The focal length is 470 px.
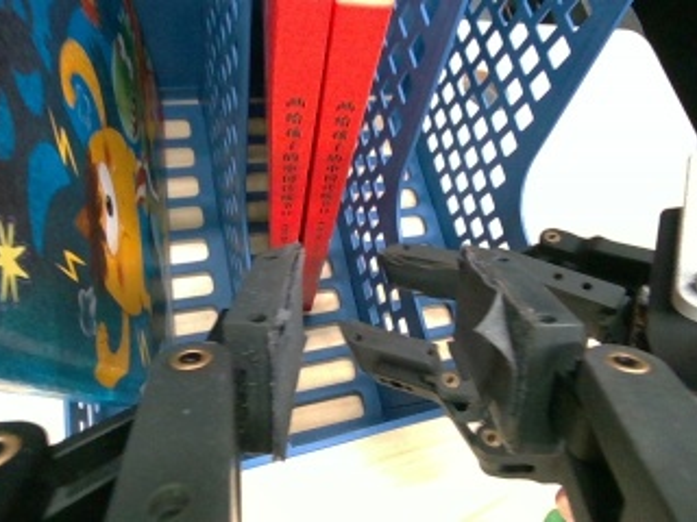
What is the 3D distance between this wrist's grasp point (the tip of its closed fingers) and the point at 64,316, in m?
0.089

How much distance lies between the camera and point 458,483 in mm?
310

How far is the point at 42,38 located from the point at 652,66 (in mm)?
603

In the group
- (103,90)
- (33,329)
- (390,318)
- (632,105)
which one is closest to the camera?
(33,329)

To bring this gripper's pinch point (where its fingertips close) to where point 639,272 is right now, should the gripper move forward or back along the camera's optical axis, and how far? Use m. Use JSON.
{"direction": "forward", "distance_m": 0.046}

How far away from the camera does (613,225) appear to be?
1.405ft

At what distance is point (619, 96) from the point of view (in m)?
0.495

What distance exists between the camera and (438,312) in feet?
1.140

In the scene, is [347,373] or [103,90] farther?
[347,373]

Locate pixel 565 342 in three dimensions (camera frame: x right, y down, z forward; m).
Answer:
(0.033, 0.012, 0.072)

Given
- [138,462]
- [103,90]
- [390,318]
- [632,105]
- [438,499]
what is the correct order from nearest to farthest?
[138,462] < [103,90] < [390,318] < [438,499] < [632,105]

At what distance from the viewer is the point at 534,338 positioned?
72 mm

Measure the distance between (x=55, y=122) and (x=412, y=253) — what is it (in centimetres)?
13.2

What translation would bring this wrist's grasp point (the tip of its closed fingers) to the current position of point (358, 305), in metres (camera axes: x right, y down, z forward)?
(-0.001, 0.023, 0.212)

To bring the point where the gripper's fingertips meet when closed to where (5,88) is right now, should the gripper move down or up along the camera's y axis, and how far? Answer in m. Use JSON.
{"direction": "up", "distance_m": 0.048}

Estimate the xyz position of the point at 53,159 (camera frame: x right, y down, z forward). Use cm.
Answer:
(-8.5, -2.9, 13.3)

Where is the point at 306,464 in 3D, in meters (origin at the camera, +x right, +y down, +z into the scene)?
(-0.026, 0.125, 0.288)

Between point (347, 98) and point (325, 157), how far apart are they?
0.084ft

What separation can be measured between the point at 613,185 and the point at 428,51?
1.056ft

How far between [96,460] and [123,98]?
199mm

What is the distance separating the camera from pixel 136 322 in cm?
20.3

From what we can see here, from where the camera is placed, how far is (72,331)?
0.134m

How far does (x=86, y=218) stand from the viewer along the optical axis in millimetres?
154

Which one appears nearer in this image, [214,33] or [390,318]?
[214,33]

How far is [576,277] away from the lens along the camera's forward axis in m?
0.166

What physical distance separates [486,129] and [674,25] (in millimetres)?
1313

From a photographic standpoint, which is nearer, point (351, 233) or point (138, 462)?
point (138, 462)
